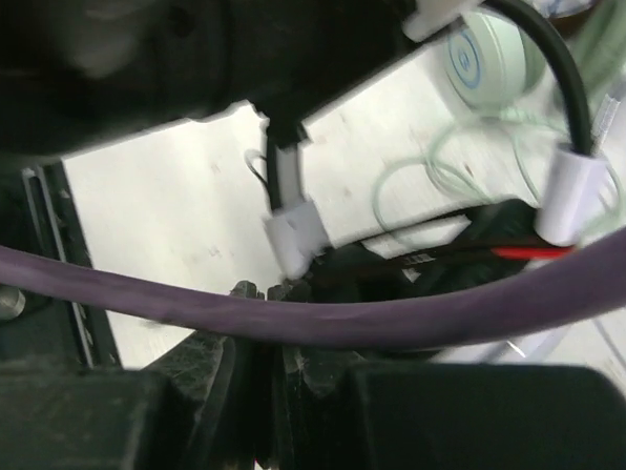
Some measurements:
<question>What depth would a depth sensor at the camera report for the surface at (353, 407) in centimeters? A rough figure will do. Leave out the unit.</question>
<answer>4</answer>
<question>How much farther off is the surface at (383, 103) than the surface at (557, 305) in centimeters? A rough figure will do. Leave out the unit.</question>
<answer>38</answer>
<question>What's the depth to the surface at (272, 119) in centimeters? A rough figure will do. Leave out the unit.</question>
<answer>18</answer>
